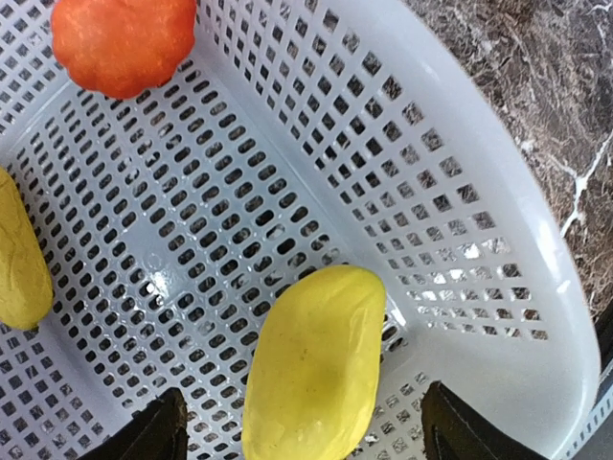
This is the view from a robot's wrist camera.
Query: Distance of point column 58, row 266 from the lens in centimetres?
Result: 17.0 centimeters
Query: How far are point column 58, row 266 and point column 280, row 170 from each other in centimetres?
Result: 15.3 centimeters
Query: How far back from the lens is point column 148, row 91 in centimetres?
Result: 17.5 centimeters
Query: Determine the distance from point column 148, row 91 to point column 40, row 382. Use centimetres.
Result: 19.0 centimeters
